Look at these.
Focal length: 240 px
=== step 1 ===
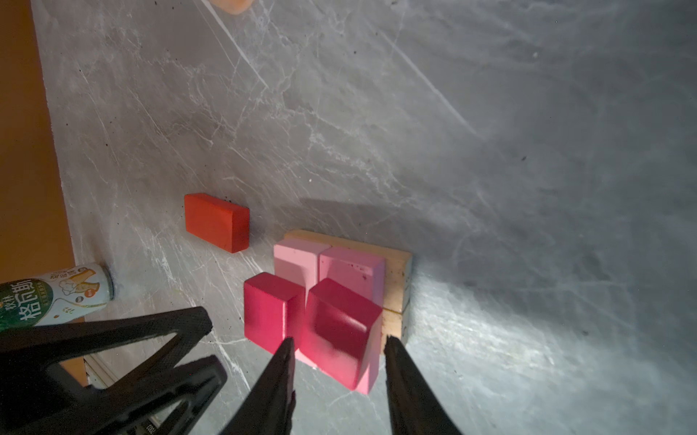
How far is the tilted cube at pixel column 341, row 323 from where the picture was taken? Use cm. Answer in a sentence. The distance between the camera and the tilted cube at pixel column 341, row 323 comes out to 9.7 centimeters.
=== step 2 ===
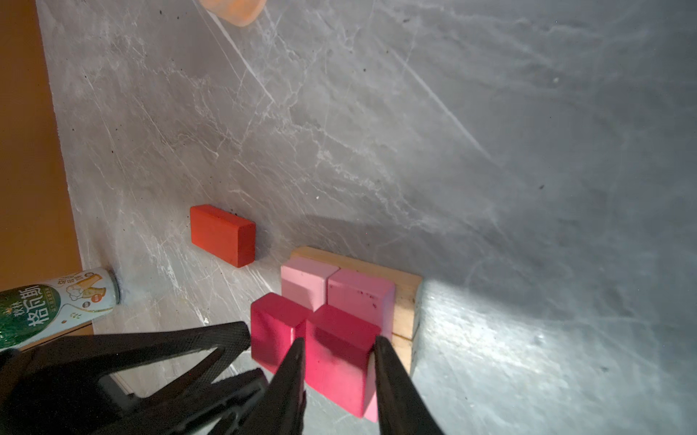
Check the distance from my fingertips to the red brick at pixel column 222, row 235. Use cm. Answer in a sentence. Measured from the fingertips, the red brick at pixel column 222, row 235 is 12.4 centimeters away.
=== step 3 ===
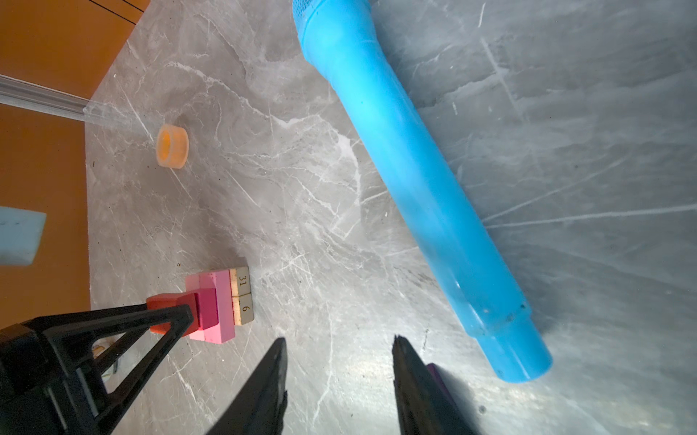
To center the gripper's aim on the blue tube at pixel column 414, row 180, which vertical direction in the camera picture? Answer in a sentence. In the gripper's camera frame, the direction toward the blue tube at pixel column 414, row 180 is up.
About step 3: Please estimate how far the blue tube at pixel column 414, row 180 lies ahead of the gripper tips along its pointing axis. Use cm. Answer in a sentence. Measured along the approach axis, the fingertips are short of the blue tube at pixel column 414, row 180 by 5.3 centimeters.
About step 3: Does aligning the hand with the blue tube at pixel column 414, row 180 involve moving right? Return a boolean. True
